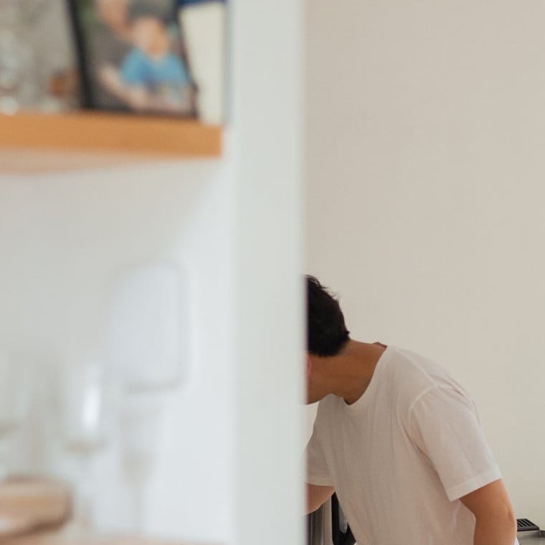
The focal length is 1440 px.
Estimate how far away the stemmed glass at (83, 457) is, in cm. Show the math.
Edges: (88, 361), (85, 534)
Actual size: about 15.8 cm
Apparent size = sqrt((88 - 85)^2 + (534 - 361)^2) = 173 px
Depth = focal length * actual size / apparent size = 1440 * 15.8 / 173 = 131.5 cm
